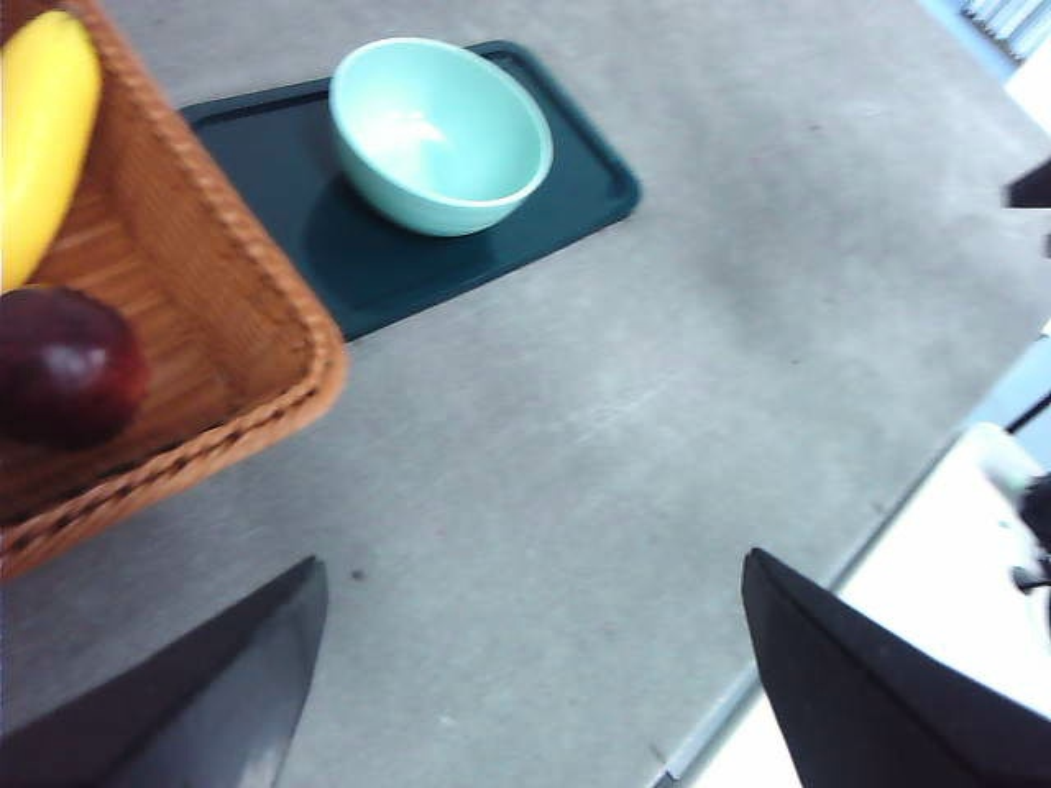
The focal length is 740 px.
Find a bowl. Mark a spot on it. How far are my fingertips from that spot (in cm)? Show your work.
Where the fingertips would meet: at (544, 574), depth ~ 12.3 cm
Bowl: at (440, 135), depth ~ 46.6 cm
Ahead = object depth - fingertip depth = 46.6 - 12.3 = 34.3 cm
Right of the fingertips ~ -6.2 cm
Down from the fingertips ~ -19.2 cm
Distance = sqrt(ahead**2 + right**2 + down**2) = sqrt(34.3**2 + (-6.2)**2 + (-19.2)**2) = 39.8 cm
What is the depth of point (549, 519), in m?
0.380
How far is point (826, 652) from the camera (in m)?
0.092
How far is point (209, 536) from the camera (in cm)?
31.8
